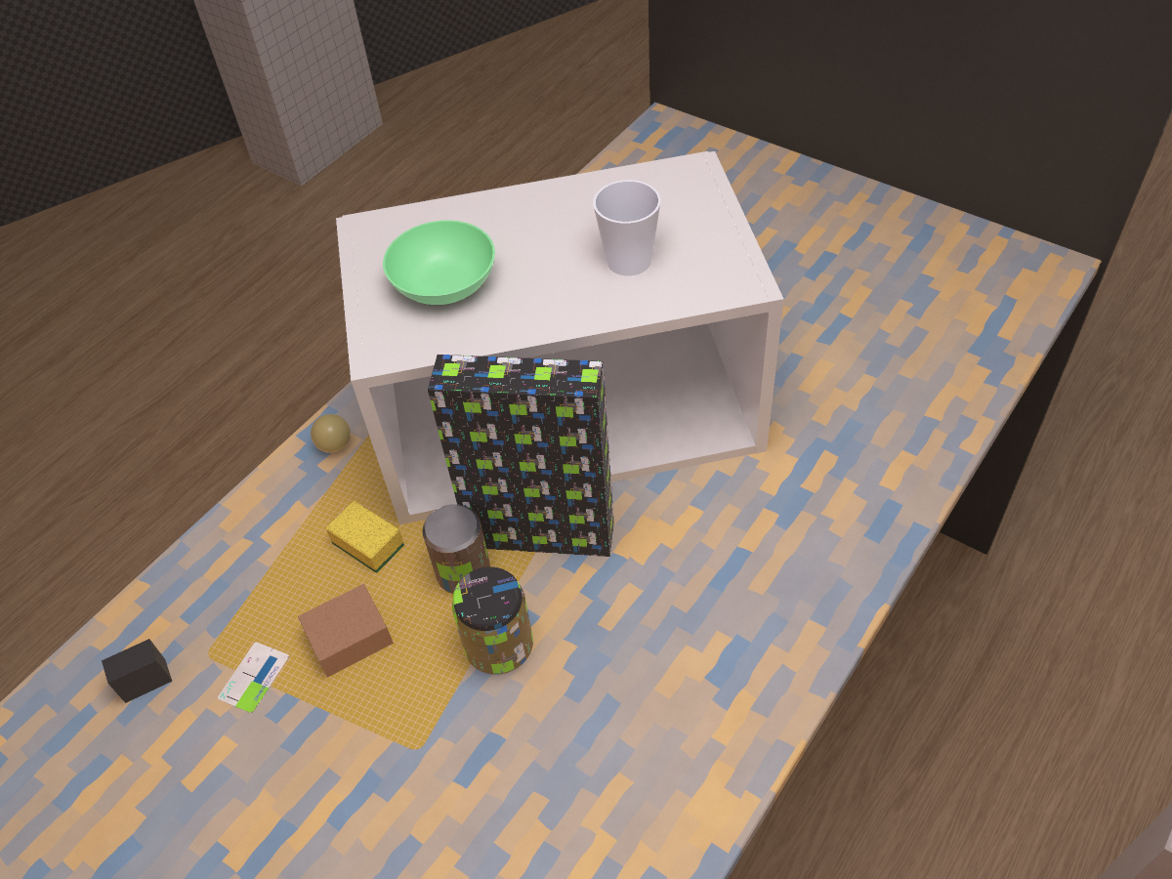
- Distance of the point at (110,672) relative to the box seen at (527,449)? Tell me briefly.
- Roughly 0.58 metres in a straight line.
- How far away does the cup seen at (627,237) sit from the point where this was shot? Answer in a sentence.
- That's 1.31 metres.
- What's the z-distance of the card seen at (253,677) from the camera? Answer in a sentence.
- It's 1.38 metres away.
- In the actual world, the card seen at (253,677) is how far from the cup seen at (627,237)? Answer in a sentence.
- I get 0.72 metres.
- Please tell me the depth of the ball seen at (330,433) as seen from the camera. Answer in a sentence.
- It's 1.57 metres away.
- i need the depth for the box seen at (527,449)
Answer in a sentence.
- It's roughly 1.30 metres from the lens.
